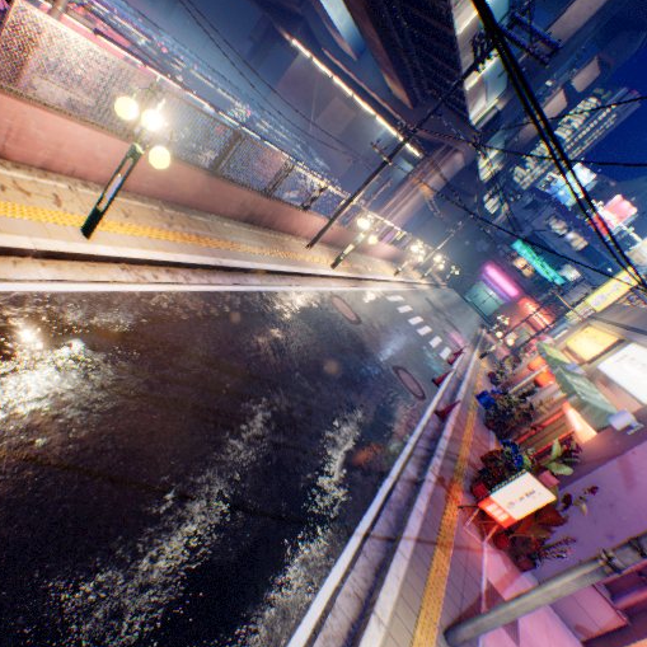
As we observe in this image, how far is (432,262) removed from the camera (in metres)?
44.0

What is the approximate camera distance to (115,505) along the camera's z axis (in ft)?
12.8

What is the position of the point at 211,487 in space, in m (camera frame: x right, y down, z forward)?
(-1.38, 1.99, 4.90)

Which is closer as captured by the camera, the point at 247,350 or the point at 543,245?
the point at 247,350

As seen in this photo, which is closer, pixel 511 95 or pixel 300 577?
pixel 300 577

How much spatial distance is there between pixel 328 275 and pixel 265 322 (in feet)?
20.9

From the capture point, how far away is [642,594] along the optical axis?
8.34 m

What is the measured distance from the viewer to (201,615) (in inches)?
150

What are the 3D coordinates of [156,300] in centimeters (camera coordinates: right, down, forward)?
(-284, -39, 667)

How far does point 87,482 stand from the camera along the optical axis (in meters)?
3.84

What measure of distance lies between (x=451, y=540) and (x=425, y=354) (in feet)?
34.8

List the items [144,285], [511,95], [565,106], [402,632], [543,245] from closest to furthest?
[402,632], [144,285], [511,95], [565,106], [543,245]

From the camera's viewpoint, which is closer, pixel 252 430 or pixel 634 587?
pixel 252 430

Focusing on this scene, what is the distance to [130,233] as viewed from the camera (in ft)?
23.2

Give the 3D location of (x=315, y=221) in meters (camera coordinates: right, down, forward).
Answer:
(-0.34, -3.90, 15.44)

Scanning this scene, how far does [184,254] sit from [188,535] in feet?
17.8

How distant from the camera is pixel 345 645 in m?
4.77

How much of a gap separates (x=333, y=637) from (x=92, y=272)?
228 inches

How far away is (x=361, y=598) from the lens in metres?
5.46

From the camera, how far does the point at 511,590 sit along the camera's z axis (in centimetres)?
817

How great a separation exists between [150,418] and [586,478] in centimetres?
866

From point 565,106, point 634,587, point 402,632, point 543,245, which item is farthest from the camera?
point 543,245

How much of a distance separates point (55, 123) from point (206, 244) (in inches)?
147
